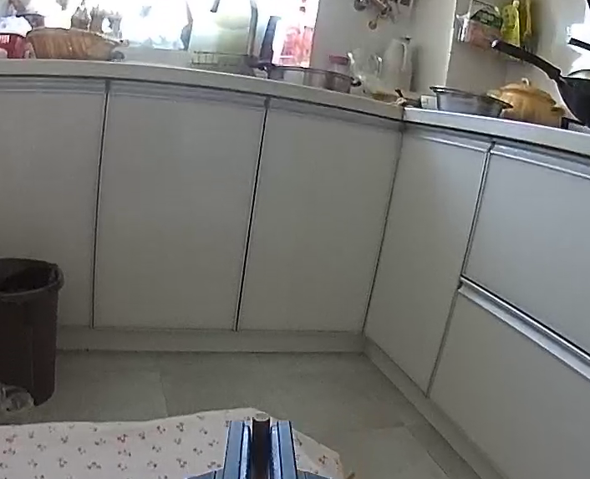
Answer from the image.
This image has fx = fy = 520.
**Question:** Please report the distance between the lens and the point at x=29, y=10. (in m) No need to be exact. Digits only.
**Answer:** 1.5

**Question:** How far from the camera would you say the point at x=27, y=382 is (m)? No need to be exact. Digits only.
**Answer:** 1.0

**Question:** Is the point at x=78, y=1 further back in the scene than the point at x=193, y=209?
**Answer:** Yep.

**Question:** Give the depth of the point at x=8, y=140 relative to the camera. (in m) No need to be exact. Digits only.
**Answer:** 1.1

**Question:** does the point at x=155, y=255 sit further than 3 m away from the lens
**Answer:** Nope.

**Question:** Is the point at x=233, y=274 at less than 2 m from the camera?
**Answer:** Yep.

